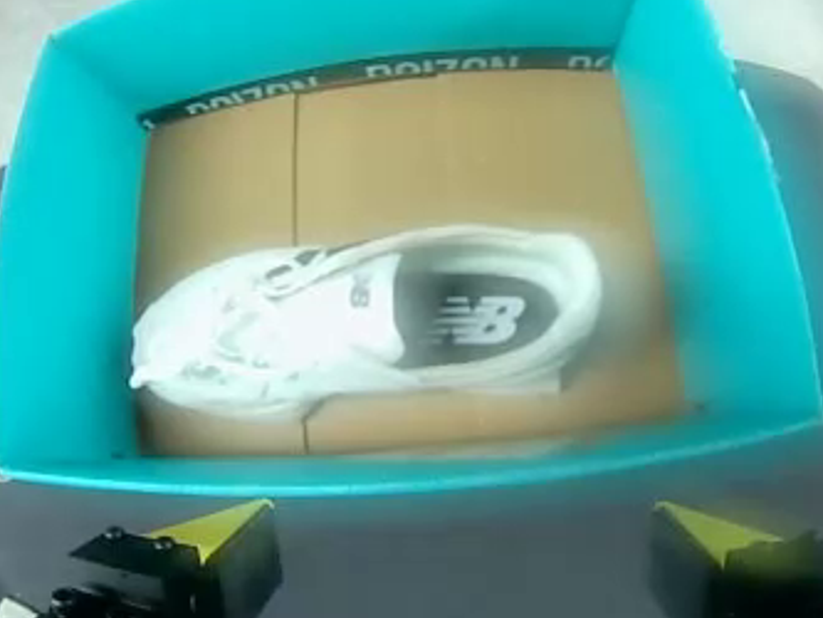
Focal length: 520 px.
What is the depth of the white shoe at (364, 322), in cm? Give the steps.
Actual size ≈ 7.2 cm
Edge pixels: (356, 245), (372, 392)
Size in the image = √((372 - 356)² + (392 - 245)²) = 148 px
Distance = focal length × actual size / size in the image = 520 × 7.2 / 148 = 25.3 cm
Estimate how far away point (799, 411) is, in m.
0.195
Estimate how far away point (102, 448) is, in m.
0.279
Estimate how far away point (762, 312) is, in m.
0.224
